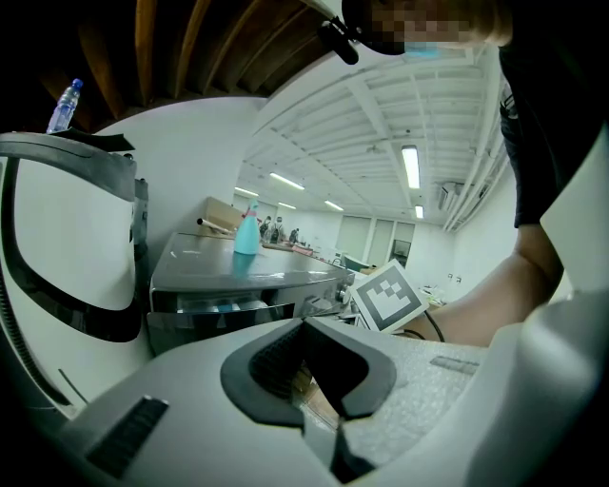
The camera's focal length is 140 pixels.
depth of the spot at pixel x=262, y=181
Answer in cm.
460.5
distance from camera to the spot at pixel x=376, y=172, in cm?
275.3
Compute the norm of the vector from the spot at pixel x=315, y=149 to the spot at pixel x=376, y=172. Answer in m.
1.404
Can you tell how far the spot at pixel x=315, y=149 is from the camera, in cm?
262.0
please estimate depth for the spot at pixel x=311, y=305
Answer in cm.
34.4
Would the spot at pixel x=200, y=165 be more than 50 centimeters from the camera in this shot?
yes
